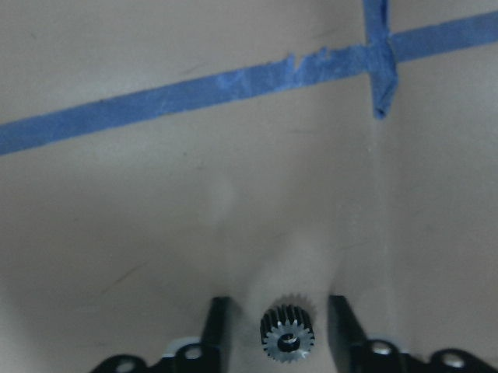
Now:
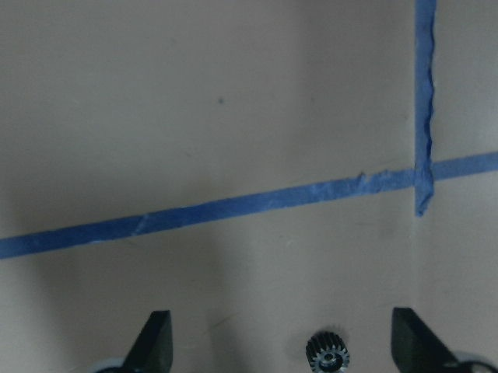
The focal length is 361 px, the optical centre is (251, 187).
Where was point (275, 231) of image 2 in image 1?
[176, 146]
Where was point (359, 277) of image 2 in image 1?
[303, 209]
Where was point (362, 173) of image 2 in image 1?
[290, 55]
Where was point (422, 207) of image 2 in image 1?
[384, 104]
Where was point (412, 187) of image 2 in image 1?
[366, 74]
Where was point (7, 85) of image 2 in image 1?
out of view
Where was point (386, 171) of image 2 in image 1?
[324, 50]
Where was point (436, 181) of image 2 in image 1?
[399, 63]
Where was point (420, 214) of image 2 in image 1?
[381, 114]
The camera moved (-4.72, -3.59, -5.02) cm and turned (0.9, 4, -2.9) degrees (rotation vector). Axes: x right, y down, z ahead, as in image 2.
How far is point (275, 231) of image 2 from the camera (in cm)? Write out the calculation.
Match in image 1: (176, 146)
Lens distortion: small
Corrected for the turn = (176, 146) rotated by (-0.9, -4, 2.9) degrees = (152, 147)
Parallax in x = 152 - 275 = -123 px
Pixels from centre = 152 - 251 = -99 px
Depth = (focal length * move right - pixels from centre * move ahead) / parallax = (361 * (-4.72) - (-99) * (-5.02)) / (-123) = (-1703.92 - 496.98) / (-123) = -2200.9 / (-123) = 17.9 cm
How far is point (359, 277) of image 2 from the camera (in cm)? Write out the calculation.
Match in image 1: (303, 209)
Lens distortion: small
Corrected for the turn = (303, 209) rotated by (-0.9, -4, 2.9) degrees = (276, 216)
Parallax in x = 276 - 359 = -83 px
Pixels from centre = 276 - 251 = 25 px
Depth = (focal length * move right - pixels from centre * move ahead) / parallax = (361 * (-4.72) - 25 * (-5.02)) / (-83) = (-1703.92 - (-125.5)) / (-83) = -1578.42 / (-83) = 19.0 cm
